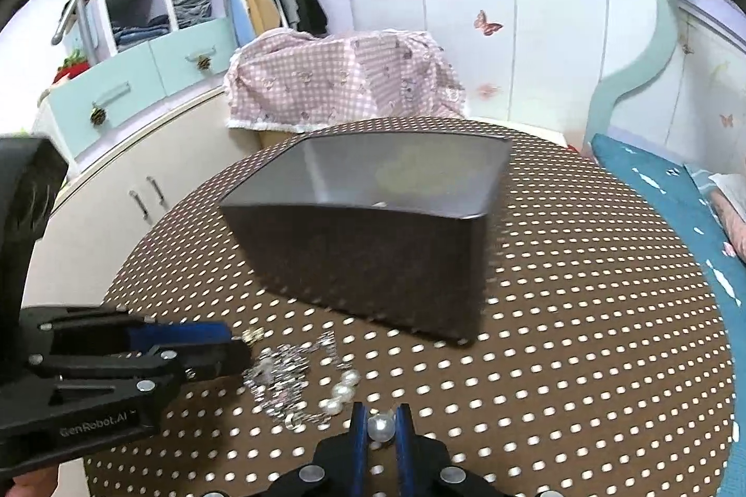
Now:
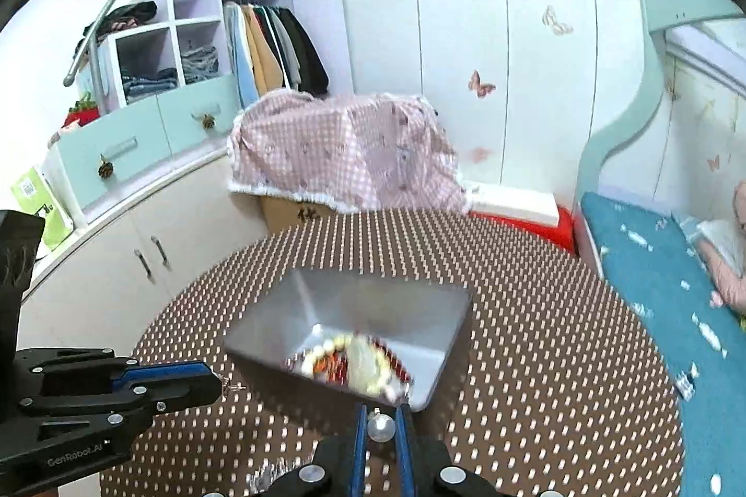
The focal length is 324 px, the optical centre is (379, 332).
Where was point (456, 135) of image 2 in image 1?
[462, 72]
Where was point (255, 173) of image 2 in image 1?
[254, 108]
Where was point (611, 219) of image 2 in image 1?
[622, 160]
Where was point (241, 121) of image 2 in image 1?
[238, 59]
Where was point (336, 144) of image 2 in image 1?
[339, 73]
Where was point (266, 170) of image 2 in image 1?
[265, 105]
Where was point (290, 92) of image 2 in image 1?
[288, 31]
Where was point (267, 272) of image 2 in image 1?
hidden
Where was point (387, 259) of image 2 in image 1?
hidden
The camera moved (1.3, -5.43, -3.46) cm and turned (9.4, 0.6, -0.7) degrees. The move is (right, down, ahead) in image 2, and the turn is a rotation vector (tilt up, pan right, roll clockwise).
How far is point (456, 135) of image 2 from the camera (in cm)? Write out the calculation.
Same point in image 1: (462, 72)
Lens distortion: too large to triangulate
Depth by eye ≈ 129.4 cm
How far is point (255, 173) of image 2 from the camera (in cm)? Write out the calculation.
Same point in image 1: (254, 108)
Lens distortion: too large to triangulate
Depth by eye ≈ 99.4 cm
